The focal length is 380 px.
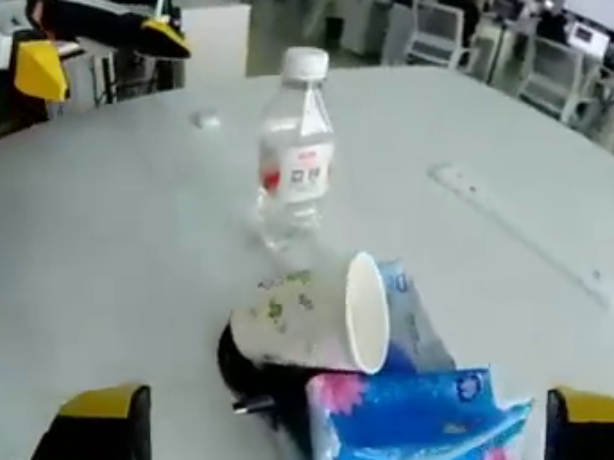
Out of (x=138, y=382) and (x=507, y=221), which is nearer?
(x=138, y=382)

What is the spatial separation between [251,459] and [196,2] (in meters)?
2.40

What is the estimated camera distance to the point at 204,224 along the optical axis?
0.37 m

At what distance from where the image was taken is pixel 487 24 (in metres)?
2.87

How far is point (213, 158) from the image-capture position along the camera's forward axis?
469 mm

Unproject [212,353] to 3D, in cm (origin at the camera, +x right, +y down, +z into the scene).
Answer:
(-6.9, 8.9, 25.7)

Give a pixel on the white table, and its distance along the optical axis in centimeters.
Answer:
(104,255), 32.1 centimeters

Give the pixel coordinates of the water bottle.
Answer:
(294, 163)

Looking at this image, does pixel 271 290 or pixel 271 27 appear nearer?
pixel 271 290

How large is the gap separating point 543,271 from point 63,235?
1.674 ft

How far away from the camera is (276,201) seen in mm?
304

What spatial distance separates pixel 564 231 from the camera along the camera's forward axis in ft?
1.36

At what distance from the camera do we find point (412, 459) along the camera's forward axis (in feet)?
0.51

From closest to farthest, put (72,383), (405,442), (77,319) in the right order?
(405,442), (72,383), (77,319)

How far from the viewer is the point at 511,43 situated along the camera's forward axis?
2834 millimetres

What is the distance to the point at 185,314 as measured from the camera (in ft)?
0.93

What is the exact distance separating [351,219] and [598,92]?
2921 mm

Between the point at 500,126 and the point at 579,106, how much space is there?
88.53 inches

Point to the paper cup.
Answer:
[314,315]

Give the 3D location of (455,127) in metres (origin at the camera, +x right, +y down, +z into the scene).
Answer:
(0.268, -0.187, 0.634)
